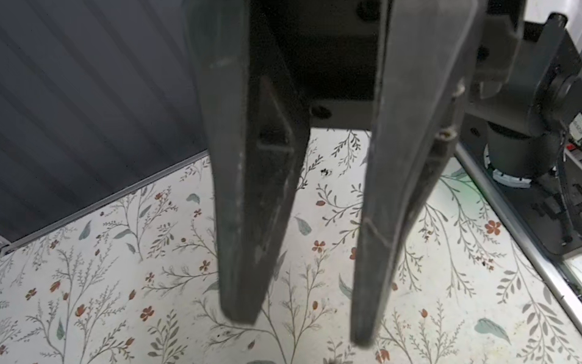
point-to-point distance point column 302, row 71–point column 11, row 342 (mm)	573
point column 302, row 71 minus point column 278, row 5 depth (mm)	29
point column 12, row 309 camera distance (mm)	575
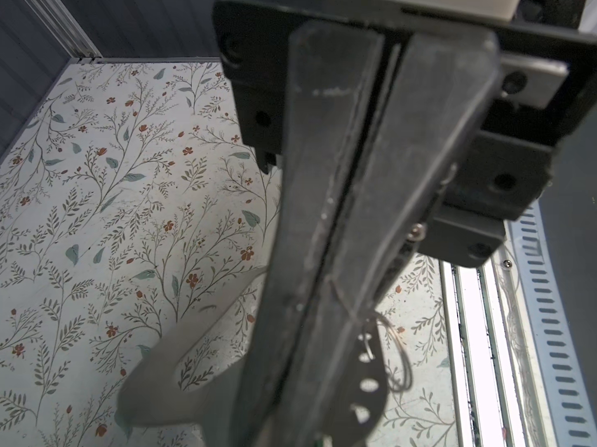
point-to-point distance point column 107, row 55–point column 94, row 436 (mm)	719
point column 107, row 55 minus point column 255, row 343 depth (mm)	641
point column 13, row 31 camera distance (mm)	562
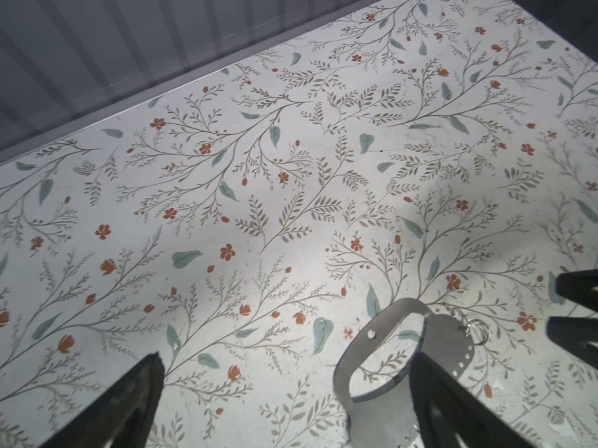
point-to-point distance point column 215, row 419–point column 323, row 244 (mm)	185
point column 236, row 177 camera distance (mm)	304
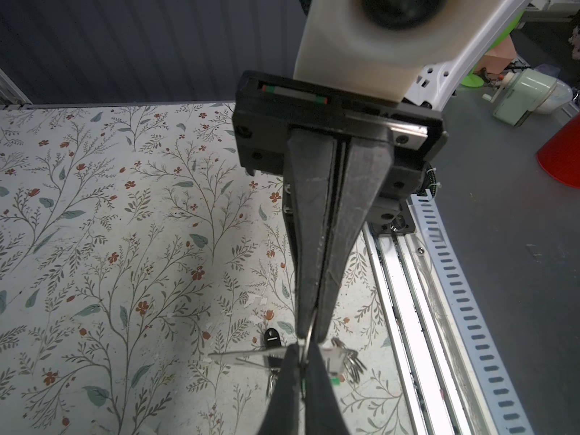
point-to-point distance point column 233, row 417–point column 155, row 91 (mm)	644
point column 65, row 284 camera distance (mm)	345
